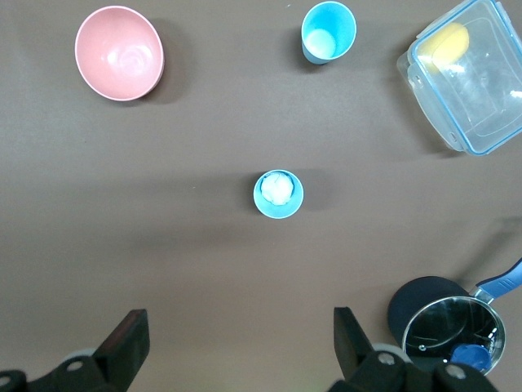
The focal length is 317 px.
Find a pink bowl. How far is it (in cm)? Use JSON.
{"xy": [120, 53], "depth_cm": 51.3}
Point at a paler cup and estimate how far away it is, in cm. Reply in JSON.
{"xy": [277, 195], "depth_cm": 54.3}
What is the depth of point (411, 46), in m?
0.458
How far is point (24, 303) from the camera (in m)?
0.614
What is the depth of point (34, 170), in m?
0.563
